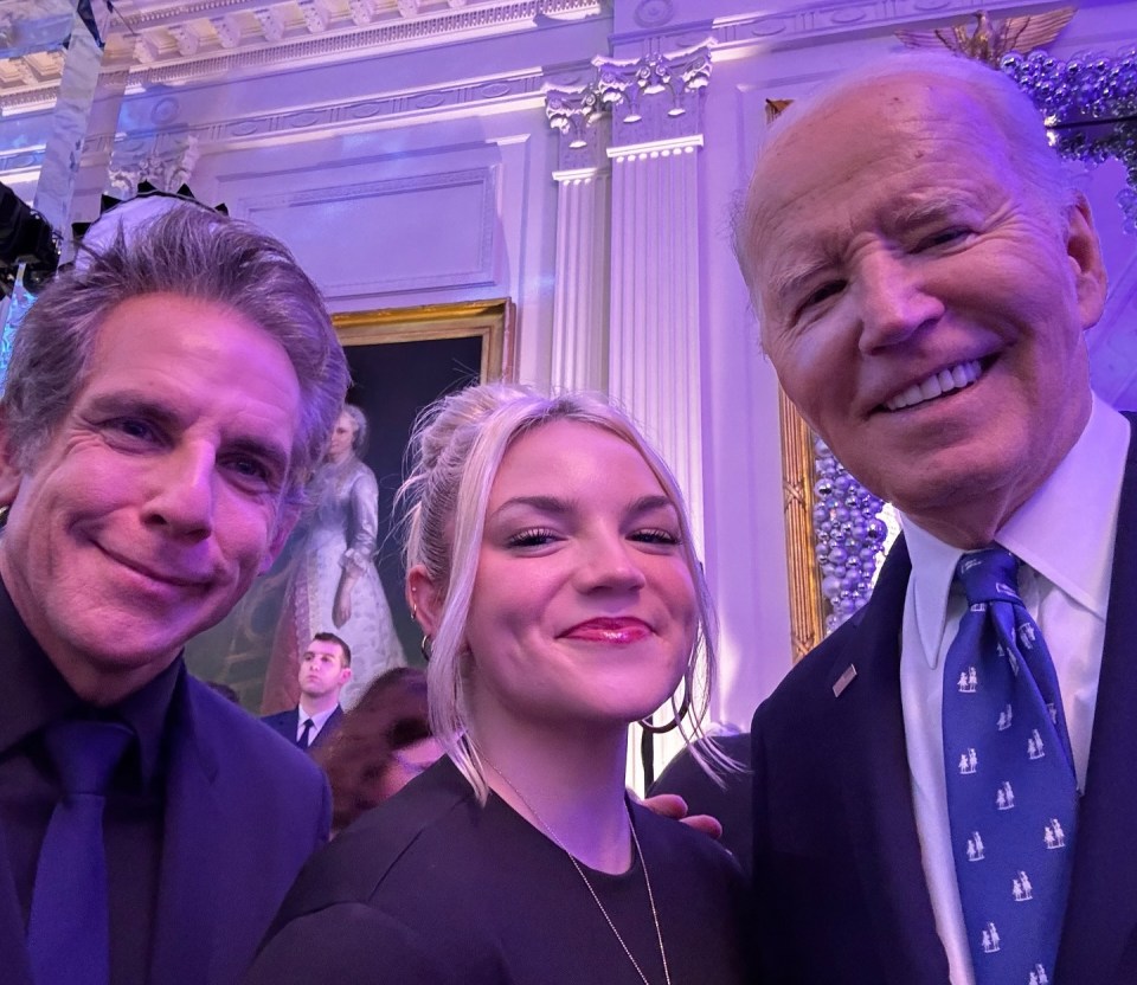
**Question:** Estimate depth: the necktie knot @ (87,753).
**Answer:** It's roughly 31.1 inches from the lens.

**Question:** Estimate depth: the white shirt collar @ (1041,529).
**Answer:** It's roughly 30.6 inches from the lens.

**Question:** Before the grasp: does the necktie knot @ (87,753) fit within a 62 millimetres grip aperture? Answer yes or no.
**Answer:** Yes

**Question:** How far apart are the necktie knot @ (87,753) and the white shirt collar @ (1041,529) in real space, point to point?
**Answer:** 23.4 inches or so.

